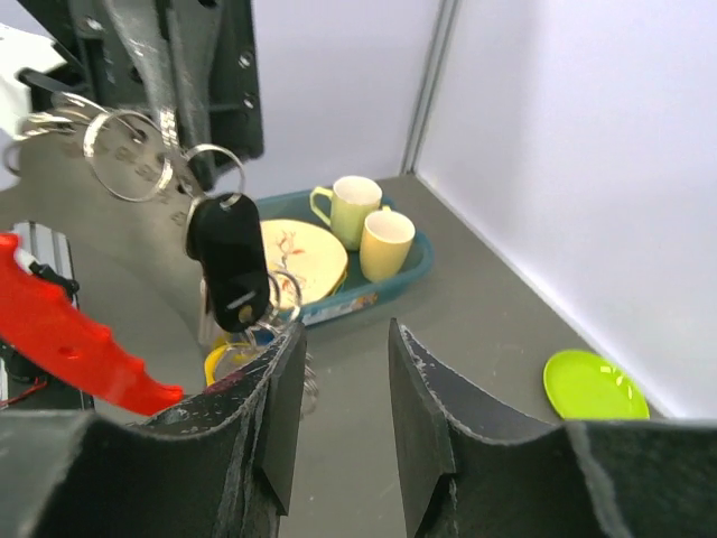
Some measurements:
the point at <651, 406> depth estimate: 65.8 cm.
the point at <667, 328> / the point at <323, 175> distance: 69.7 cm.
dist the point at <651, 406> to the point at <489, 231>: 41.9 cm.
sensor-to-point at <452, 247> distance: 85.8 cm.
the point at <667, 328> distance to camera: 64.2 cm.
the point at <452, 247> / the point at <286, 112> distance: 40.9 cm.
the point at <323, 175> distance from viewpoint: 97.4 cm.
